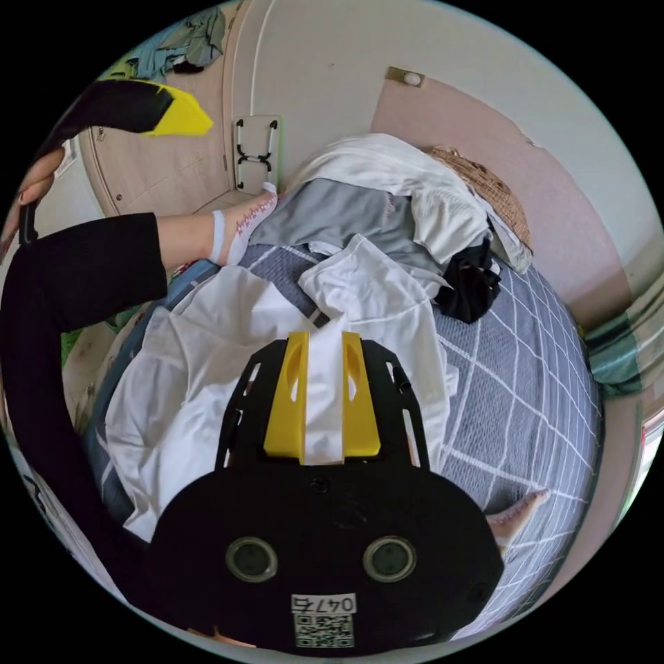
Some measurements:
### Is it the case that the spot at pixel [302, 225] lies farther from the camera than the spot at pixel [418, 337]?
yes

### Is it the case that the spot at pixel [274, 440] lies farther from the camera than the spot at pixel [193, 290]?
no

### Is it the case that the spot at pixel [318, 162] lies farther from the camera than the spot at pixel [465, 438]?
yes

